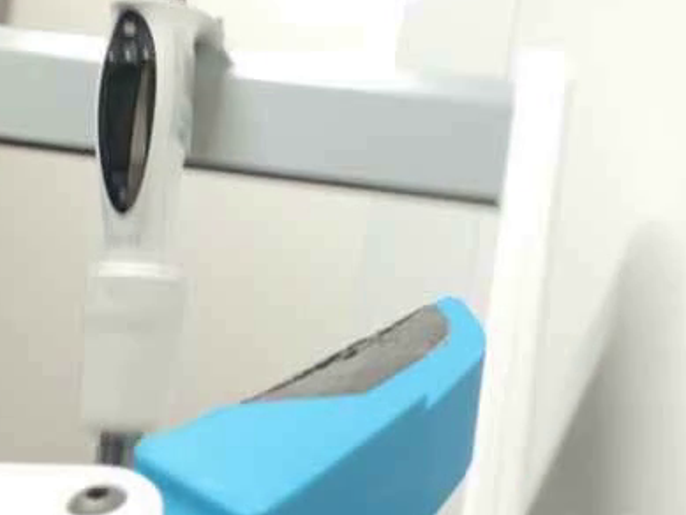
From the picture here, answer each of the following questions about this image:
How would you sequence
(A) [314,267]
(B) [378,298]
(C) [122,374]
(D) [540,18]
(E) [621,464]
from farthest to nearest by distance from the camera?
(A) [314,267] > (B) [378,298] > (D) [540,18] > (E) [621,464] > (C) [122,374]

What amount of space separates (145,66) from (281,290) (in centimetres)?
78.7

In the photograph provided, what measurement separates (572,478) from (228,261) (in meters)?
0.776

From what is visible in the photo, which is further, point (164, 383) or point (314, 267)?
point (314, 267)

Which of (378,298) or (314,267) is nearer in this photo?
(378,298)

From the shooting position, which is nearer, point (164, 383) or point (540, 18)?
point (164, 383)

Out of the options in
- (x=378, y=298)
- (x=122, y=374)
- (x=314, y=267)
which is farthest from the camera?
(x=314, y=267)

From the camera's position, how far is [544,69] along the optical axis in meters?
0.286

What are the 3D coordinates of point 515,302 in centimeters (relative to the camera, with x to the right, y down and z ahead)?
(6.0, 1.6, 26.9)

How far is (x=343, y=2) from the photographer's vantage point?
1.052 meters

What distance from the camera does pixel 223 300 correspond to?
1.074 meters

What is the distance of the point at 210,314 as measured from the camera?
107.8cm

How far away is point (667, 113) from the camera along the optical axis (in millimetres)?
319

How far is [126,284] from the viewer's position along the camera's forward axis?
26.4 cm

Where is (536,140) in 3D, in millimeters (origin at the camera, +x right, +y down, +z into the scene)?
(71, -43, 281)

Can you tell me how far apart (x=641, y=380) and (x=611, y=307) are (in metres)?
0.034

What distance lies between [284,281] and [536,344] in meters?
0.801

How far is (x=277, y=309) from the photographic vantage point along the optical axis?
105.5 cm

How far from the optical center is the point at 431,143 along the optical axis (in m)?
0.288

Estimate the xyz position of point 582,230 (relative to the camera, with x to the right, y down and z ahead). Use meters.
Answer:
(0.111, -0.013, 0.356)

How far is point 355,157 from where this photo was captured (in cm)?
29.3

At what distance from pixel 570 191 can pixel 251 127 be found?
16.1 centimetres

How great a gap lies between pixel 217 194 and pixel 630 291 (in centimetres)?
81.5
